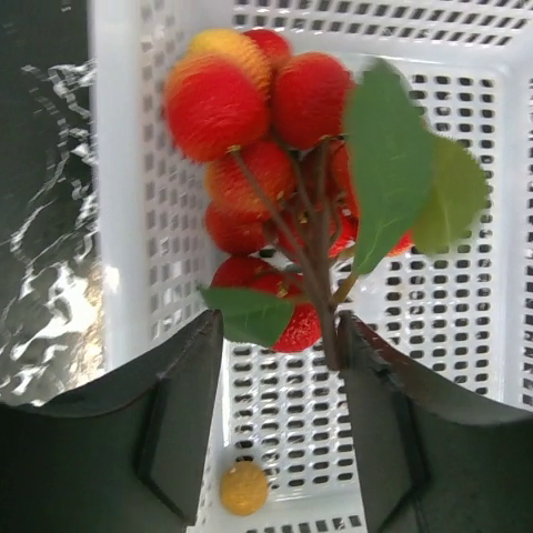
In this photo, which way should my eyes move to go from the food at x=215, y=111 to the serrated green leaf at x=389, y=141, left or right? Right.
If the serrated green leaf at x=389, y=141 were pulled directly toward the food at x=215, y=111, would it move to the right or left in the image? Left.
